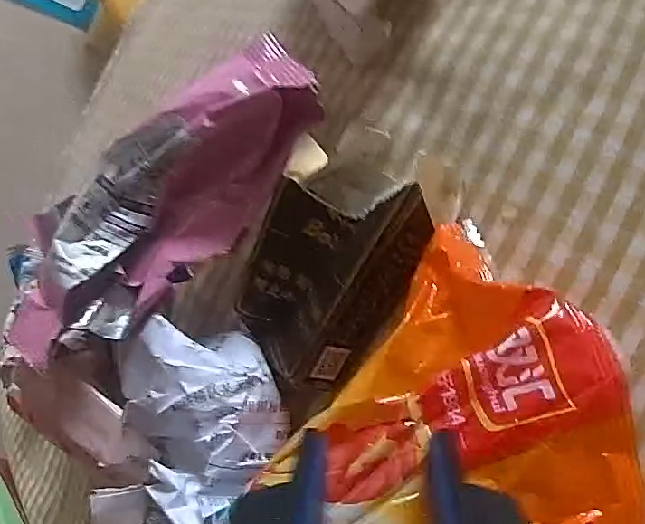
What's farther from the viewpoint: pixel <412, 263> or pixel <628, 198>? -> pixel <412, 263>
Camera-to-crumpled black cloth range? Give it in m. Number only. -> No crumpled black cloth in this image.
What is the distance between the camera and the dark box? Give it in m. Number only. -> 0.170
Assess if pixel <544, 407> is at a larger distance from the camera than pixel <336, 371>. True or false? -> False.
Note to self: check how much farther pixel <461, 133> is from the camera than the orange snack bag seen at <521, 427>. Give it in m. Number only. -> 0.072
